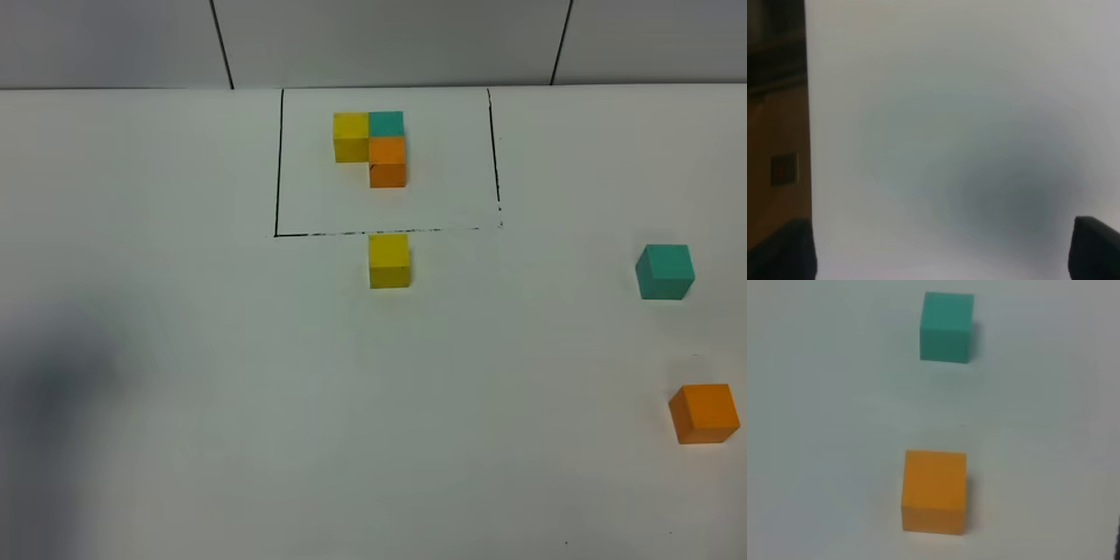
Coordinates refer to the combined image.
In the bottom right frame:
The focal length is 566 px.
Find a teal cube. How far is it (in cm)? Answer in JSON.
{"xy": [947, 327], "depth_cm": 44.1}
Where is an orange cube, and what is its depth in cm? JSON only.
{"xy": [934, 491], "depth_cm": 35.6}
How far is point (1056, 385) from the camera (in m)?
0.45
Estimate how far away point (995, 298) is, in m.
0.51
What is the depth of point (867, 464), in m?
0.41
